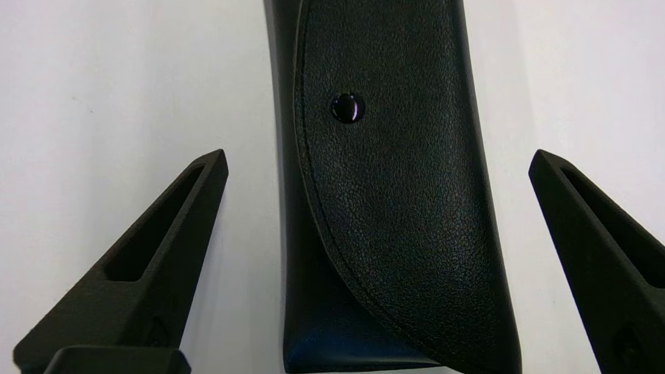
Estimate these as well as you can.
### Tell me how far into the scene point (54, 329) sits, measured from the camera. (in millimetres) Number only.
63

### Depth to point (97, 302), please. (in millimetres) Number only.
69

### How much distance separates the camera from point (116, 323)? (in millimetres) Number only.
66

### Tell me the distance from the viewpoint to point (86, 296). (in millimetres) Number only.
70

